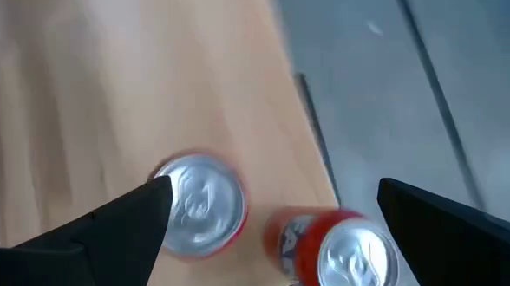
jaw alignment to the can at (330, 249) - right 0.03 m, then down 0.06 m
end effector advance needed to reach the can at (330, 249) - 0.04 m
